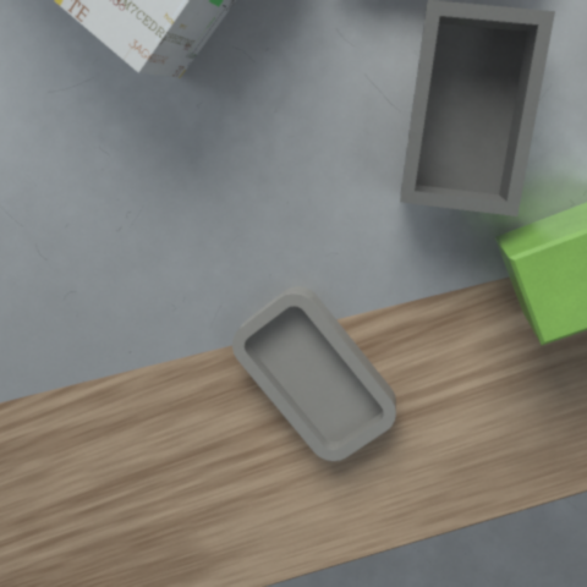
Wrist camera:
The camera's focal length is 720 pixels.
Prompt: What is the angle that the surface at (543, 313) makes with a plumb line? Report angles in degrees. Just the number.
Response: 90

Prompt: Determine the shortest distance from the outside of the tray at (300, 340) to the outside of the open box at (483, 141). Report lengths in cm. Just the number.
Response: 5.7

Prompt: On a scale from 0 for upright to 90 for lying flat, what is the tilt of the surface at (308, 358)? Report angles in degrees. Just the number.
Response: 90

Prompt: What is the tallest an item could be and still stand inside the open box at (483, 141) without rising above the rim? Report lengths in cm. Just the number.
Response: 2.4

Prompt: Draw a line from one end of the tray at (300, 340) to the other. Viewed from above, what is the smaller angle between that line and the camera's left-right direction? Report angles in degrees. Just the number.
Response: 51

